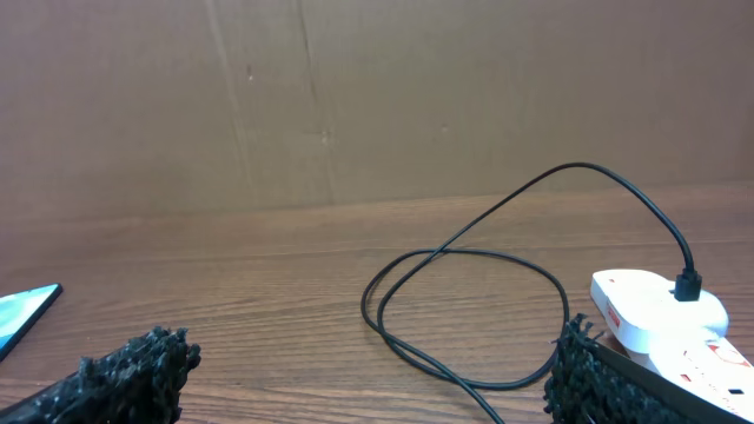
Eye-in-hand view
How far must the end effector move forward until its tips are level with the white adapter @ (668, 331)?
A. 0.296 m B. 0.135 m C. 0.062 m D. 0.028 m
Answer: B
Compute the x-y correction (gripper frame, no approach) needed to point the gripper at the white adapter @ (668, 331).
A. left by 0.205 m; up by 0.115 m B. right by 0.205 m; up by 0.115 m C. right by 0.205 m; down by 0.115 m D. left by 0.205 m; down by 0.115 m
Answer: C
